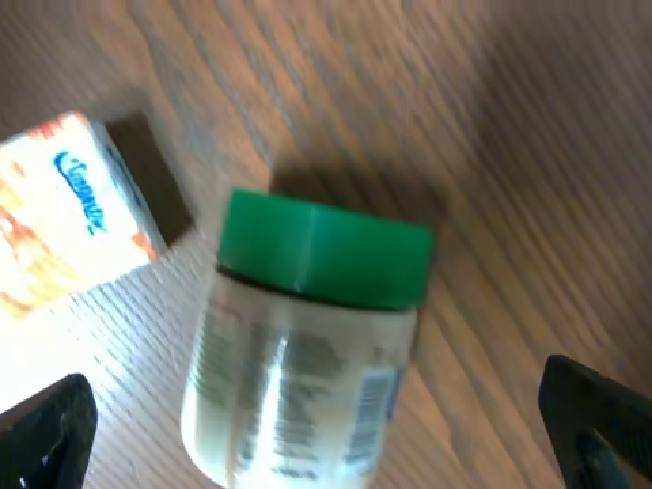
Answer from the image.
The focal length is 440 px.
Q: The green-lidded jar at pixel column 311, row 258 is how far from the camera, in cm?
A: About 12 cm
Q: Which of point column 30, row 197 and point column 564, row 165 is at the greater distance from the camera?
A: Point column 564, row 165
Q: I'd like the distance from the camera to point column 431, row 413. Give it in cm.
A: About 20 cm
Q: Checking: how far is point column 345, row 71 from my camera right now, in cm?
A: About 17 cm
Q: Point column 133, row 356 or point column 3, row 171: which one is nearer the camera?
A: Point column 3, row 171
Q: Camera-to-point column 322, row 352 range, in cm?
A: About 12 cm
Q: The green-lidded jar at pixel column 311, row 258 from point column 30, row 197, distance, in cm?
A: About 9 cm
